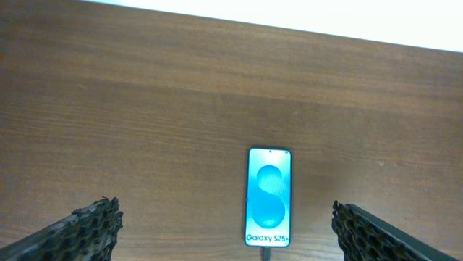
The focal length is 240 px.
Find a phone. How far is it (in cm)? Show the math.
Position in the image: (268, 230)
Edge pixels: (267, 246), (269, 148)
Size in the image = √((269 - 267)² + (246 - 148)²) = 98 px
Real size ≈ 15.8 cm
Distance = focal length · real size / size in the image = 240 · 15.8 / 98 = 38.7 cm
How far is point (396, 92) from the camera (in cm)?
46.6
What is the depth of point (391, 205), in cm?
42.0
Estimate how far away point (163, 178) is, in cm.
38.7
